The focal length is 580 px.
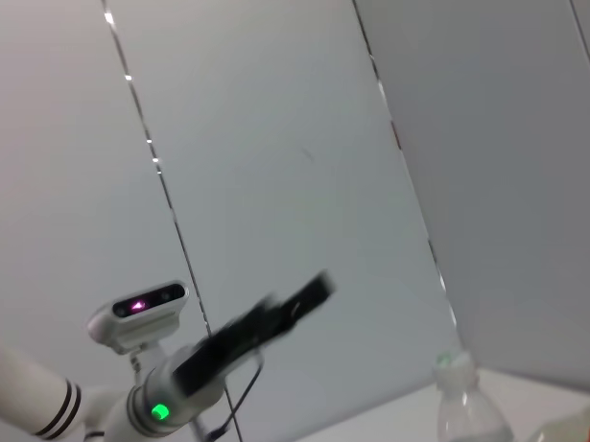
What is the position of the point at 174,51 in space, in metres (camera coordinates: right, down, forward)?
(-0.187, -0.264, 0.910)

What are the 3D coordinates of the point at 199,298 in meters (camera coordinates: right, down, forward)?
(-0.147, 0.120, 0.895)

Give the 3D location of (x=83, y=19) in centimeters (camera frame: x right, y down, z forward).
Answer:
(-31.5, -30.1, 88.1)

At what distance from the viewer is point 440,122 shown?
879 mm

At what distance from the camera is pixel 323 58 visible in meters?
0.975

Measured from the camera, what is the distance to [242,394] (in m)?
0.910

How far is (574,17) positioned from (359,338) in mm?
568

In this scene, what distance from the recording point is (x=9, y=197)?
2.733 feet

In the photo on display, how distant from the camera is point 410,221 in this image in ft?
3.268

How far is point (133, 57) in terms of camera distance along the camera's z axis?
89.3 cm

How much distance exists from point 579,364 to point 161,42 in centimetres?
75.1

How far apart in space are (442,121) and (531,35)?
0.221m

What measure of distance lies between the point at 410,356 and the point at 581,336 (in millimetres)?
308

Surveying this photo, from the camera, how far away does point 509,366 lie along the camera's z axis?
0.893 metres

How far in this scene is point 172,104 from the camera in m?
0.903

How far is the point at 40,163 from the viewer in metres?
0.848

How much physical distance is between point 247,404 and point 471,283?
40.0 centimetres

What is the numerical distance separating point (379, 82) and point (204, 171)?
0.339m
